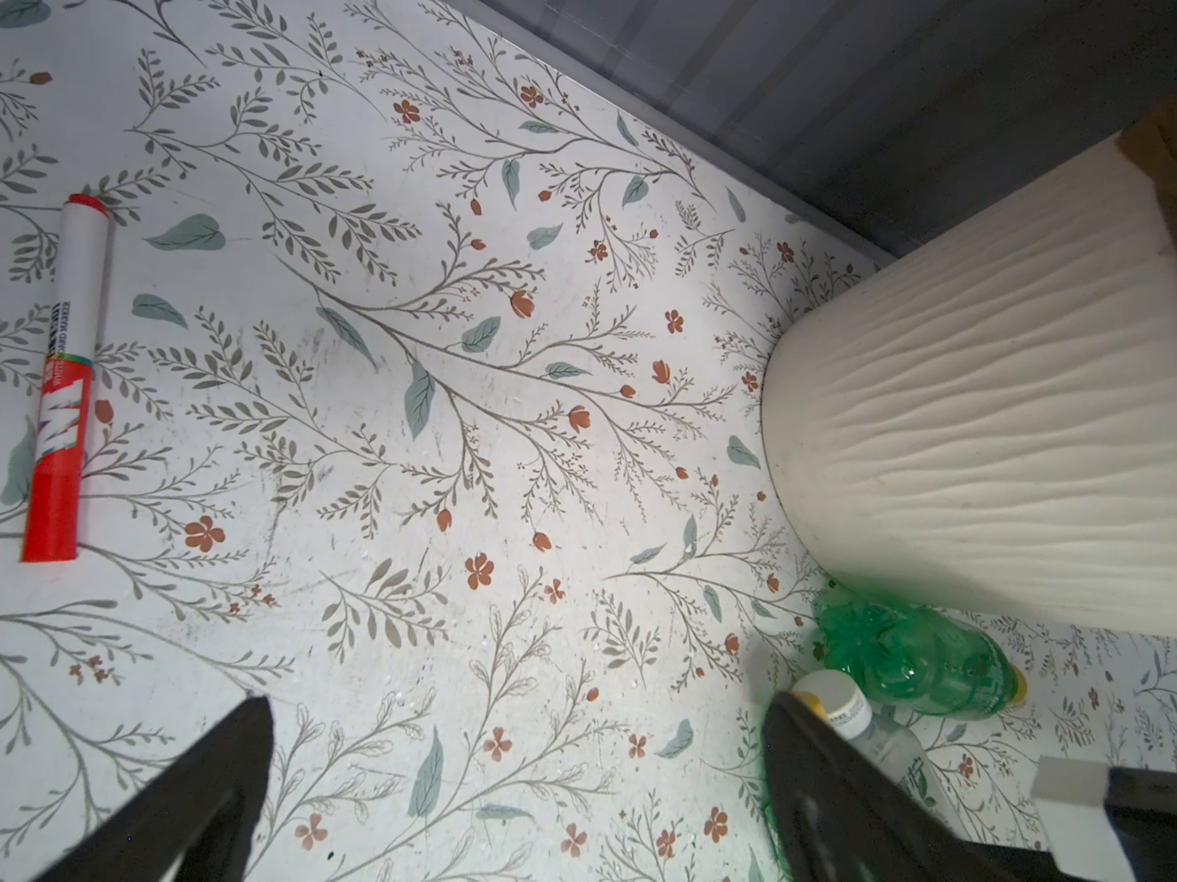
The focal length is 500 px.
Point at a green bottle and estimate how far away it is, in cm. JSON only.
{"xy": [924, 663], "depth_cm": 29.4}
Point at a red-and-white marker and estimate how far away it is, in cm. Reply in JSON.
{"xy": [51, 528], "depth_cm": 18.8}
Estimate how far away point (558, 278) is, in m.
0.32
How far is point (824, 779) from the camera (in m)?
0.08
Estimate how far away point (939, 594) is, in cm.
30.0
